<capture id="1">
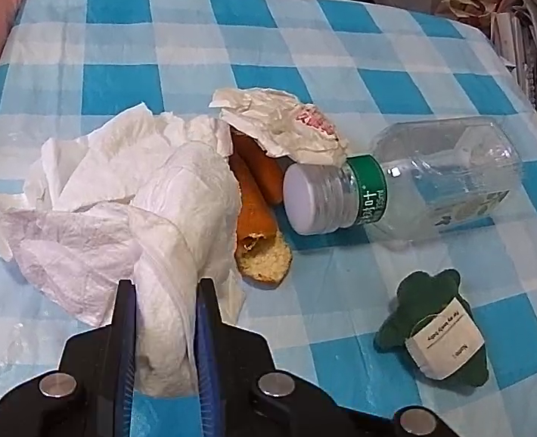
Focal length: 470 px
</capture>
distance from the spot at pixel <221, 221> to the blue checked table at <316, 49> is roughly 28.9 cm
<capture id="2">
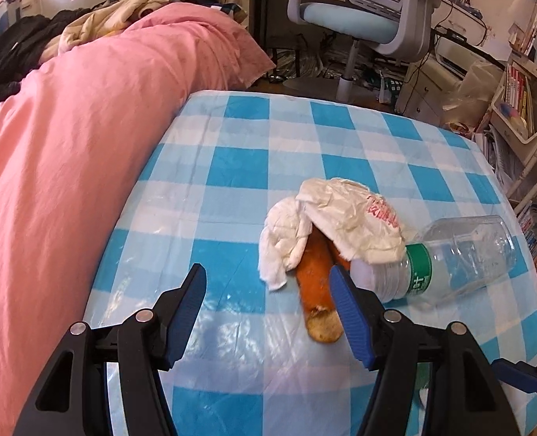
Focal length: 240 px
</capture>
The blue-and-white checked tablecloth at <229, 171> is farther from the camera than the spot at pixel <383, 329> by 15.2 cm.
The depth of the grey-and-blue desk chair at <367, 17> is 40.8 cm.
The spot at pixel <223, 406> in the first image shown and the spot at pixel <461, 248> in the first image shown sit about 25.7 cm from each other.
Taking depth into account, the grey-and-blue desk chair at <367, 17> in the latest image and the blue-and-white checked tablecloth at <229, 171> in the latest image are 55.9 cm apart.
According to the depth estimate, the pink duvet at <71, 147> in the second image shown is 16.7 cm from the camera.
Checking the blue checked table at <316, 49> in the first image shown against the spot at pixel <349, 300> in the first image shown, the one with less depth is the spot at pixel <349, 300> in the first image shown.
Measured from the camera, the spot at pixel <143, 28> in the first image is 34.7 cm away.
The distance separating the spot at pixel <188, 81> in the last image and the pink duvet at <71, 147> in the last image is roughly 21.5 cm.
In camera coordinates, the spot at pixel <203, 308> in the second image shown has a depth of 15.1 cm.
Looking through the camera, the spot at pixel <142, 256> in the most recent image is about 16.6 cm away.
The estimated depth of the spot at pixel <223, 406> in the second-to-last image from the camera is 7.8 cm.
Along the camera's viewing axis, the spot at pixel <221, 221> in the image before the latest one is 14.1 cm out.
